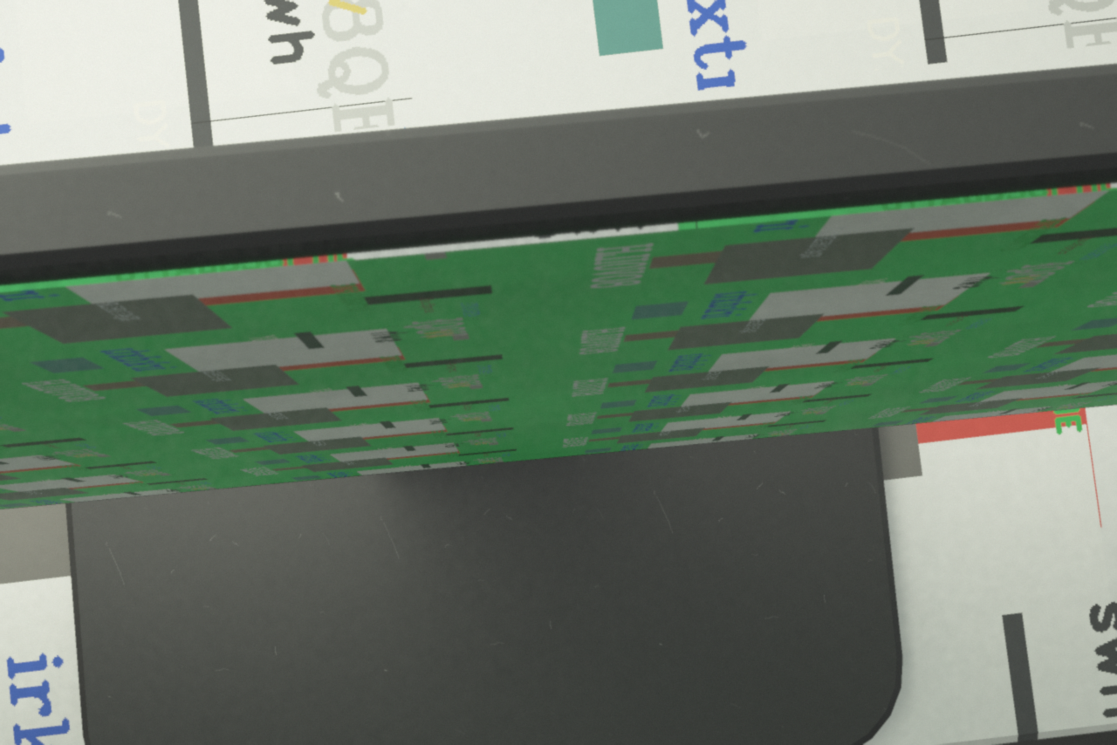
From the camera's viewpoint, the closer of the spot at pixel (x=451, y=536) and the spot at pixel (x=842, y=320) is the spot at pixel (x=842, y=320).
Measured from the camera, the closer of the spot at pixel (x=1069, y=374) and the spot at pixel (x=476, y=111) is the spot at pixel (x=1069, y=374).
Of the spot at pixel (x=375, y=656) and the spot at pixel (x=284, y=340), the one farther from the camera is the spot at pixel (x=375, y=656).
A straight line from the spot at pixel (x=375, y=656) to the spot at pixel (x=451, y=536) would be 0.038 meters long.
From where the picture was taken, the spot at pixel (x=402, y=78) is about 0.637 meters away.
